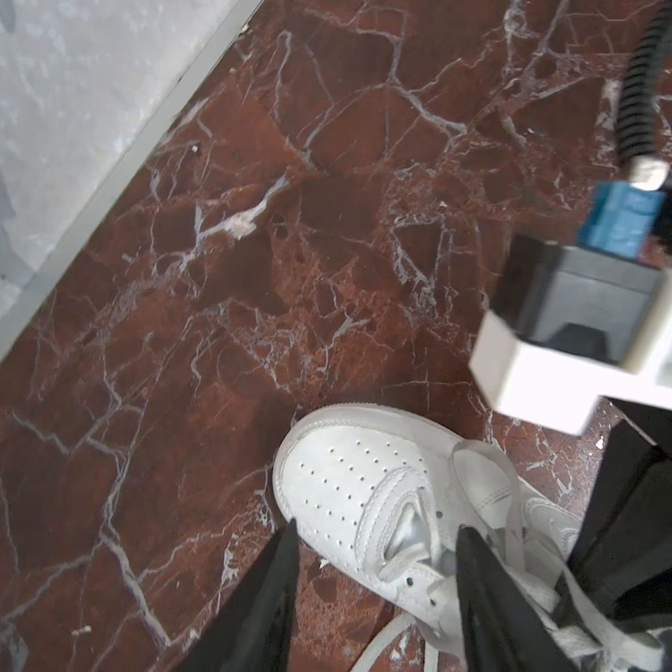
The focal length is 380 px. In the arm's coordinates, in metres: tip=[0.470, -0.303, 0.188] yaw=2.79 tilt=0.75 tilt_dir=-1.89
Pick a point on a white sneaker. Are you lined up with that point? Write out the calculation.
White sneaker: at (380, 481)
Spot straight below the gripper: (378, 501)
Error right in the picture ≈ 0.001 m
Error up in the picture ≈ 0.008 m
Picture right, in the arm's axes = (cos(yaw), sin(yaw)) = (cos(2.79), sin(2.79)) = (-0.939, 0.344)
Picture up, in the arm's axes = (-sin(yaw), cos(yaw)) = (-0.344, -0.939)
Move = error right × picture right + error up × picture up = 0.001 × (-0.939, 0.344) + 0.008 × (-0.344, -0.939) = (-0.004, -0.007) m
Goal = tip + move = (0.470, -0.303) + (-0.004, -0.007) = (0.466, -0.310) m
Length of the move = √((-0.004)² + (-0.007)²) = 0.008 m
Lined up (within 0.02 m)? 0.008 < 0.02, so yes
